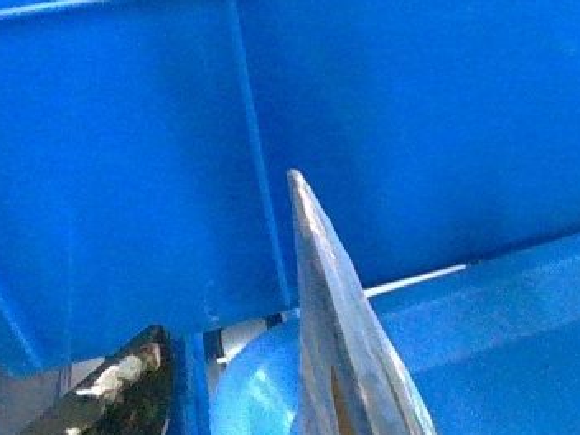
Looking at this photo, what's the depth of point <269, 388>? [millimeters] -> It's 263 mm away.
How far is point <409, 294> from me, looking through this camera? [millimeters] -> Somewhere near 277 mm.
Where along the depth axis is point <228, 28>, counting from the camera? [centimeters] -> Approximately 19.8 cm.
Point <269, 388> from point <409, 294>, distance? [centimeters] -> Straight line: 6.8 cm.
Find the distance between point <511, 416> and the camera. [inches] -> The camera is 10.1 in from point <511, 416>.
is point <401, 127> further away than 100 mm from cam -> yes
